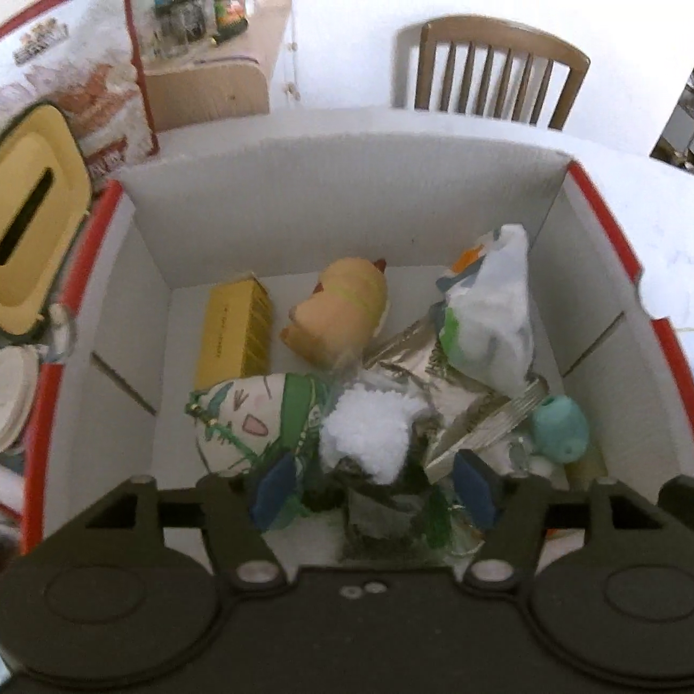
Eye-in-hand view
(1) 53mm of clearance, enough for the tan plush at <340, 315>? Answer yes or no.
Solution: yes
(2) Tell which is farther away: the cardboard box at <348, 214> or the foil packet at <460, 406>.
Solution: the cardboard box
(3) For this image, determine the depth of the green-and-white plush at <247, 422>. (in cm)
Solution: 16.6cm
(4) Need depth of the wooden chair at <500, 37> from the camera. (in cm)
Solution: 67.7cm
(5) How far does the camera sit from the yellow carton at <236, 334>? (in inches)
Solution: 8.0in
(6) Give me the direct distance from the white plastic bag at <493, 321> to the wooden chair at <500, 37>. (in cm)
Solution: 95.2cm
